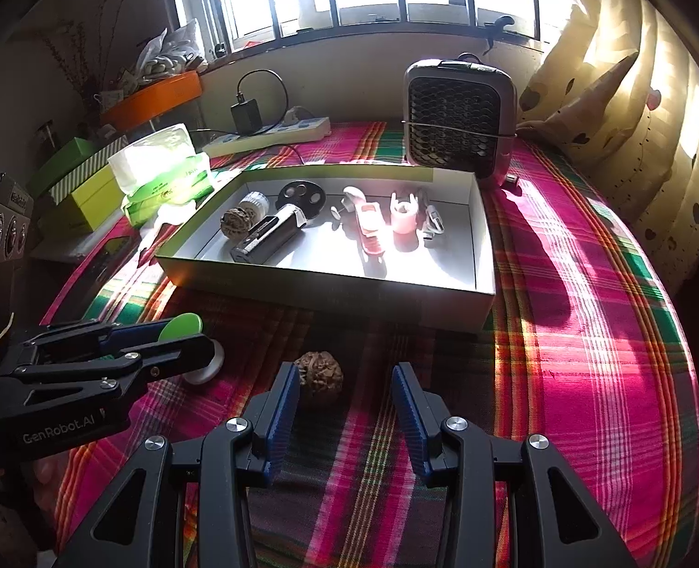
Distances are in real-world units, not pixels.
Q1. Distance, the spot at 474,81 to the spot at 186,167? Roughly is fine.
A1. approximately 371 mm

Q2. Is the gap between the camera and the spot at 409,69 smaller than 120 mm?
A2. no

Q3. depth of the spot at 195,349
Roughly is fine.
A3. approximately 130 mm

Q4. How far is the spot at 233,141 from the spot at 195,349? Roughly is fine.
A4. approximately 471 mm

